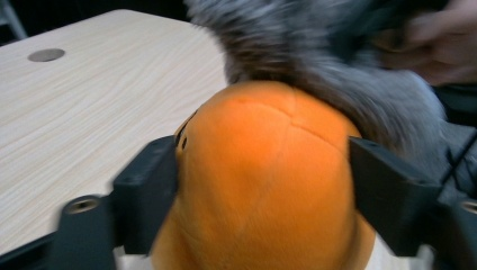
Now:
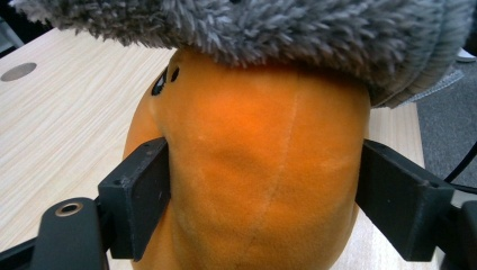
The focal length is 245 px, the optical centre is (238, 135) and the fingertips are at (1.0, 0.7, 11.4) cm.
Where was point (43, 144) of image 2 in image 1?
[70, 130]
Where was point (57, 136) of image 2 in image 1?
[89, 122]
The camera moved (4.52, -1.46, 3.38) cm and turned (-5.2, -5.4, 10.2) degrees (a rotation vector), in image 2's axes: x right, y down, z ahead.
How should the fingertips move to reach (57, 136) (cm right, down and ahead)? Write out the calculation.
In image 1: (89, 122)
Lens distortion: small
With the camera's turn undone = (89, 122) rotated by (5.2, 5.4, -10.2) degrees = (117, 124)
Parallax in x = 117 - 57 = 60 px
Pixels from centre = 117 - 238 = -121 px
Depth = (focal length * move right - pixels from centre * move ahead) / parallax = (245 * 4.52 - (-121) * 3.38) / 60 = (1107.4 - (-408.98)) / 60 = 1516.38 / 60 = 25.3 cm
Right of the camera ~ -18.9 cm
Down from the camera ~ 0.2 cm
From the fingertips = (right, down, depth) - fingertips = (-18.9, 0.2, 25.3) - (1.0, 0.7, 11.4) = (-19.9, -0.5, 13.9) cm
Would the fingertips close on that exact spot? no
